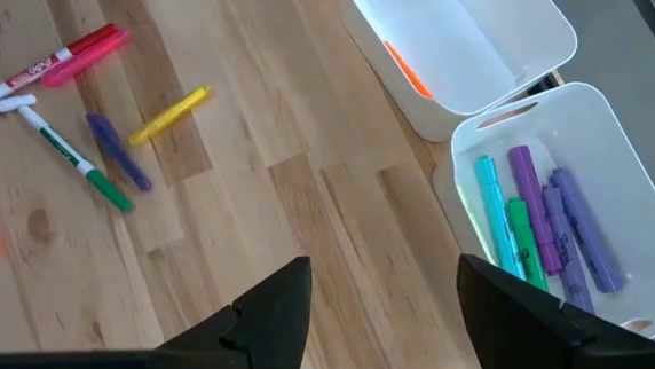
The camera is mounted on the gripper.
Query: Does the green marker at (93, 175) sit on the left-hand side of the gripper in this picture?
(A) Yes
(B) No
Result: (A) Yes
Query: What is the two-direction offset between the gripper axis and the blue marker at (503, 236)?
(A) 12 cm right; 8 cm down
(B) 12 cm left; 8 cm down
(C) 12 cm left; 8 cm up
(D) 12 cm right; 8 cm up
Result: (A) 12 cm right; 8 cm down
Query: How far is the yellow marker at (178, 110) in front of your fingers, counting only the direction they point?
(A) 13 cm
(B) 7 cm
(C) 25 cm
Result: (C) 25 cm
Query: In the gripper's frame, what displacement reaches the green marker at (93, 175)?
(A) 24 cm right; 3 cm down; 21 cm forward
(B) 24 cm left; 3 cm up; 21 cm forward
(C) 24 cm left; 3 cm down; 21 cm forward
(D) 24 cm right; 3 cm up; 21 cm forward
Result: (C) 24 cm left; 3 cm down; 21 cm forward
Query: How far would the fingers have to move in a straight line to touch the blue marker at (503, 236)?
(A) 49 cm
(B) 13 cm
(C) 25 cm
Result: (C) 25 cm
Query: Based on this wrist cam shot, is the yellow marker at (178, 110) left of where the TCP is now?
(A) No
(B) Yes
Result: (B) Yes
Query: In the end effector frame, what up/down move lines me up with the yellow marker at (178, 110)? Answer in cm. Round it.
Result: 2 cm up
